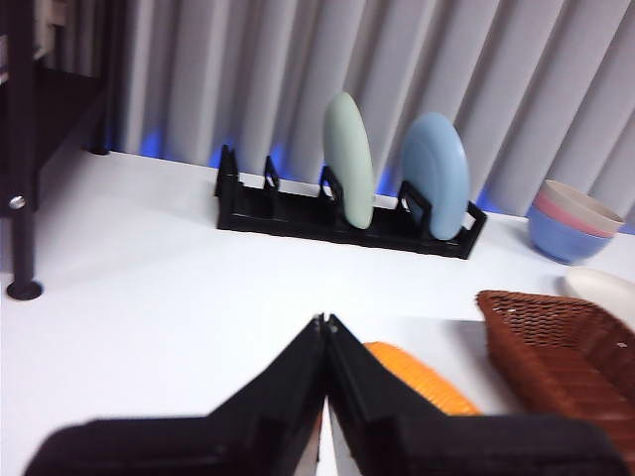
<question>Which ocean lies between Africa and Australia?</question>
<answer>The Indian Ocean lies between Africa and Australia.</answer>
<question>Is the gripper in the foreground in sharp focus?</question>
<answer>No, it's blurry</answer>
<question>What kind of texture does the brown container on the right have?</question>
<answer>A woven texture</answer>
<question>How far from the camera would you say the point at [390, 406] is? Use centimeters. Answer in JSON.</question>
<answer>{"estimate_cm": 8.1}</answer>
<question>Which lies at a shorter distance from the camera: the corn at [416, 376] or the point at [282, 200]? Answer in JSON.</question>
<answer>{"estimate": "corn at [416, 376]"}</answer>
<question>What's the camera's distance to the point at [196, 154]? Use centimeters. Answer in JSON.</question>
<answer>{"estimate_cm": 77.2}</answer>
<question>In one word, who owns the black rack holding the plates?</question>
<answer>Unknown</answer>
